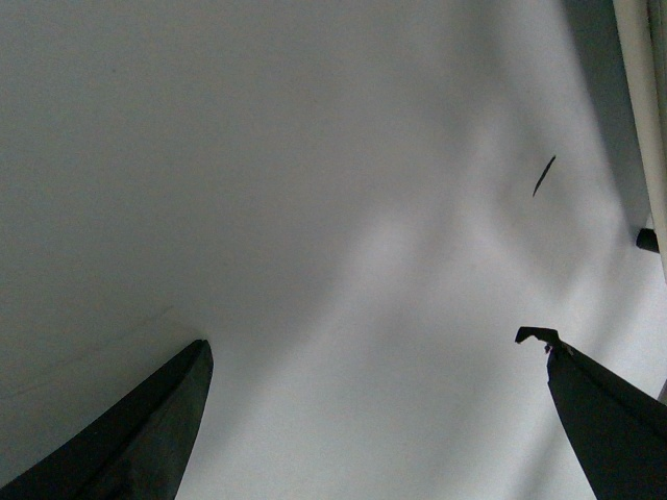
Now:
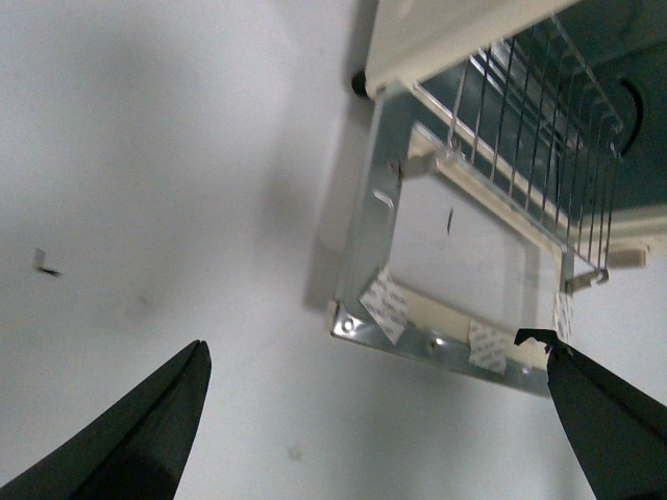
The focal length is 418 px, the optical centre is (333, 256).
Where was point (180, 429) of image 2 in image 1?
on the gripper
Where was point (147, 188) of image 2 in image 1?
out of view
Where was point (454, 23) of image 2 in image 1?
out of view
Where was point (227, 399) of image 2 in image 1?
out of view
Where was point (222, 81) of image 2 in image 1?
out of view
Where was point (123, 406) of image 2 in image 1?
on the gripper
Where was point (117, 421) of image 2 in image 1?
on the gripper
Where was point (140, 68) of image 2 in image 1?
out of view
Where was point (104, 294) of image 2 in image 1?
out of view
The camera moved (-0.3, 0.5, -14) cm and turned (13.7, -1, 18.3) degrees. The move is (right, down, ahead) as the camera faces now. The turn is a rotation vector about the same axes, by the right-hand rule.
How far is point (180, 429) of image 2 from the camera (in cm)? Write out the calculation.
In image 1: it moves with the camera, so can't triangulate
Depth ~ 8.6 cm
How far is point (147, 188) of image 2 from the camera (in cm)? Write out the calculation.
In image 1: out of view, so can't triangulate
Depth ~ 18.8 cm
